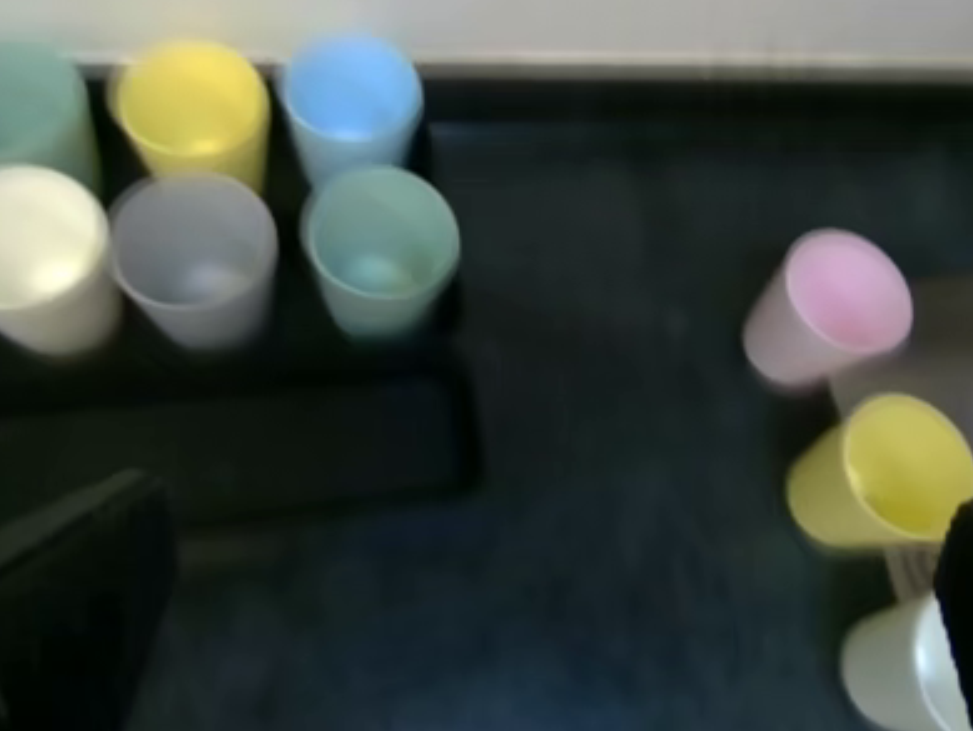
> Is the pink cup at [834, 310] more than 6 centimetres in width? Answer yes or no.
Yes
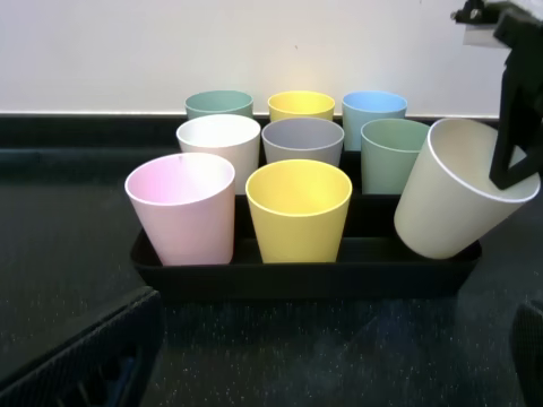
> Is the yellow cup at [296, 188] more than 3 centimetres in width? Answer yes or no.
Yes
